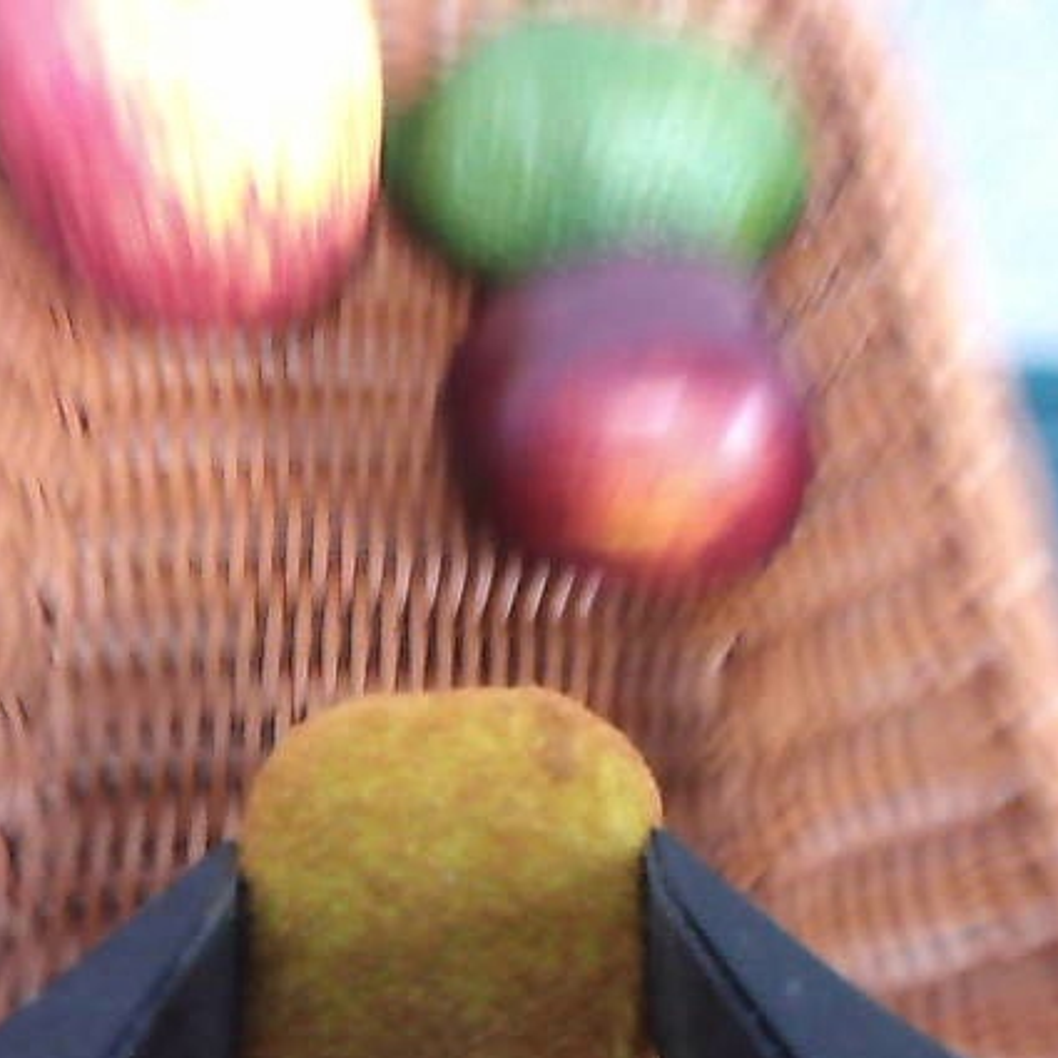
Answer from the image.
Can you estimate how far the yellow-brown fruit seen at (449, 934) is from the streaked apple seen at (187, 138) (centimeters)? about 13.8 cm
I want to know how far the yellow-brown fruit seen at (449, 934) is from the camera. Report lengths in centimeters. about 10.2 cm
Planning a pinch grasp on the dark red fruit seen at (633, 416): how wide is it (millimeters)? about 57 mm
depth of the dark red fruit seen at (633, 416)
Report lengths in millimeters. about 175 mm
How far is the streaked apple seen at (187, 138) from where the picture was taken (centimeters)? about 18.2 cm
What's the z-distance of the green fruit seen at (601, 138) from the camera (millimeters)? about 201 mm
